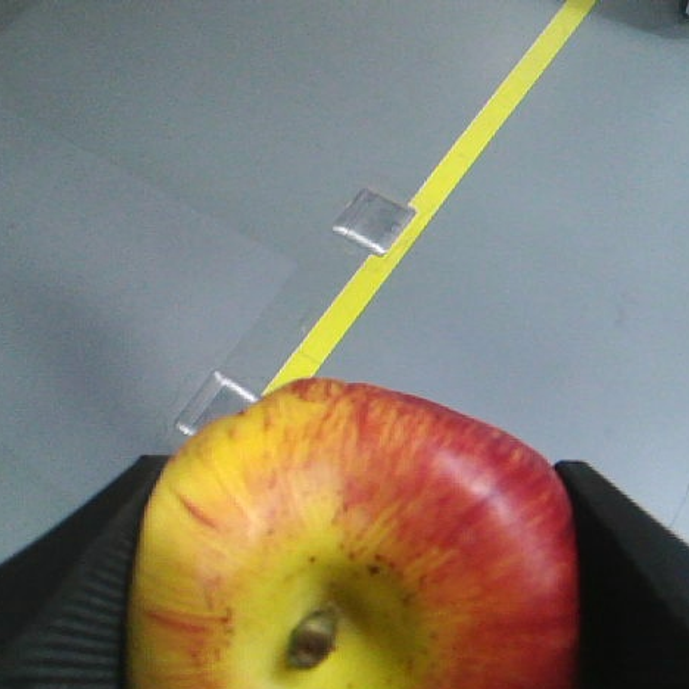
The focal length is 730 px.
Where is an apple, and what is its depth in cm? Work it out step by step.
Position in the image: (354, 543)
Edge pixels: (140, 542), (573, 542)
Apparent span = 573 − 140 = 433 px
Actual span ≈ 5.9 cm
Depth = focal length × actual span / apparent span = 730 × 5.9 / 433 = 9.9 cm
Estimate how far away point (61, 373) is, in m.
1.298
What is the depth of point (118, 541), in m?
0.094
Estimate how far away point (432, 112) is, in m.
1.472
